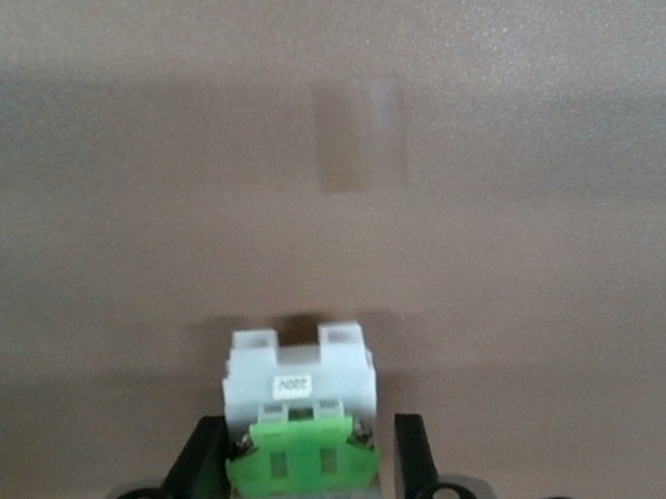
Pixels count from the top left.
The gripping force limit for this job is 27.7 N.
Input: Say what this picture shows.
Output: A white and green plastic part with a small 220V label sits between two black gripper fingers, above a plain brownish surface.
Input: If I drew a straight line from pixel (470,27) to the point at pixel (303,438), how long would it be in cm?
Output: 10.9
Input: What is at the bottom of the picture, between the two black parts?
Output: A white and green plastic electrical part
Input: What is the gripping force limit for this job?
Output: 27.7 N
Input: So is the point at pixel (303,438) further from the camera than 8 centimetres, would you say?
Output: yes
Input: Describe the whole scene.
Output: Two black gripper fingers come in from the bottom edge, with a white and green plastic part between them that carries a small printed label. Behind them is a mostly bare brownish-grey surface with soft bands of shadow and a faint rectangular patch near the top. The image is a little blurry.
